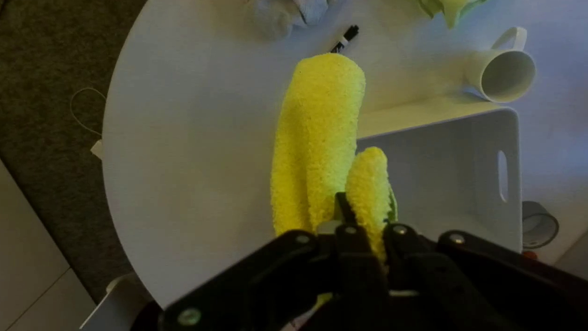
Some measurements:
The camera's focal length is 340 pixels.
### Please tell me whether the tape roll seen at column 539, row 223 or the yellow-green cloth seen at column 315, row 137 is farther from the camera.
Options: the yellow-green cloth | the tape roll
the tape roll

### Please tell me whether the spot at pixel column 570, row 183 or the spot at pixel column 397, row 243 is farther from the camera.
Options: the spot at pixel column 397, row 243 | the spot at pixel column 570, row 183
the spot at pixel column 570, row 183

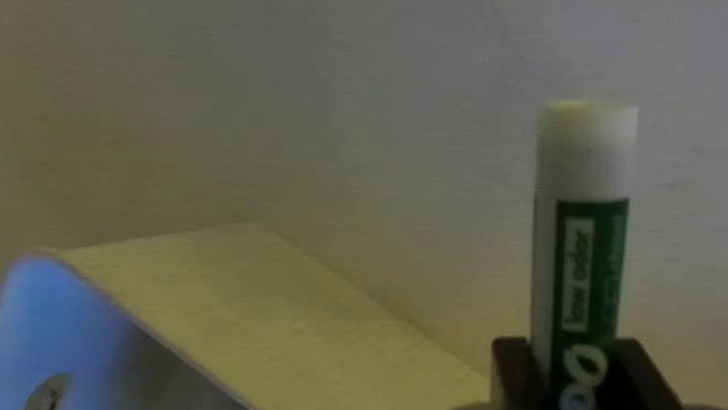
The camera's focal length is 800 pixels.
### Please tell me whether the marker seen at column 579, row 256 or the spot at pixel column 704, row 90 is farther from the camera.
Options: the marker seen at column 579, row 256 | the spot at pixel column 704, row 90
the spot at pixel column 704, row 90

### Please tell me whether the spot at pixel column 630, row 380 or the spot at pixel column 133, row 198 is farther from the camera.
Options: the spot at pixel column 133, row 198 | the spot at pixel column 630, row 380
the spot at pixel column 133, row 198

